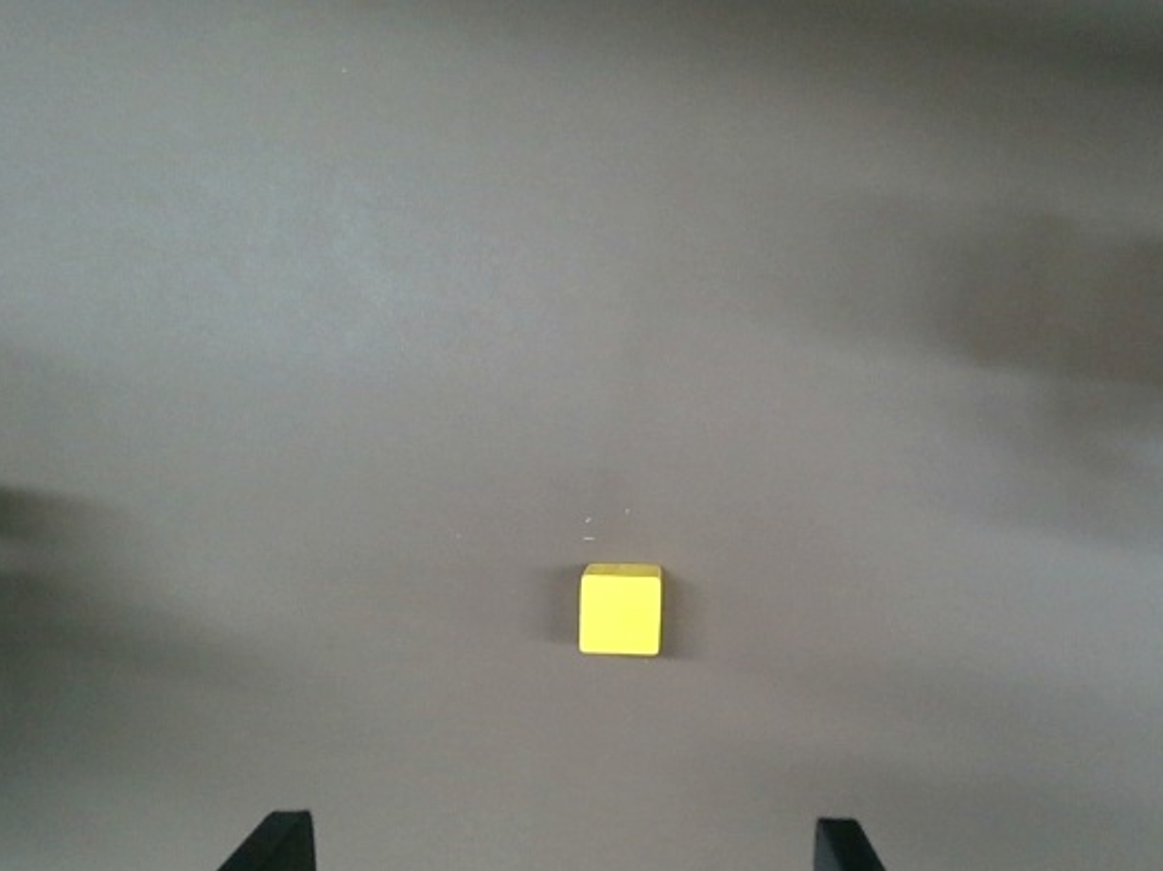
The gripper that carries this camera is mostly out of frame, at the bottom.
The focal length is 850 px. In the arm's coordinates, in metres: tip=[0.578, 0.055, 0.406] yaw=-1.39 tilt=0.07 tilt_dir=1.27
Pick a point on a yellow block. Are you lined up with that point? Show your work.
Yellow block: pixel (624, 611)
Spot straight below the gripper: (641, 576)
Gap right in the image ≈ -0.011 m
Gap up in the image ≈ -0.020 m
Image right, in the arm's axes = (cos(yaw), sin(yaw)) = (cos(-1.39), sin(-1.39)) = (0.180, -0.984)
Image up, in the arm's axes = (-sin(yaw), cos(yaw)) = (0.984, 0.180)
Move = gap right × image right + gap up × image up = -0.011 × (0.180, -0.984) + (-0.020) × (0.984, 0.180) = (-0.022, 0.007) m
New position = tip + move = (0.578, 0.055) + (-0.022, 0.007) = (0.556, 0.062) m
Distance to move = √((-0.022)² + 0.007²) = 0.023 m
Lined up (within 0.02 m)? 0.023 ≥ 0.02, so no
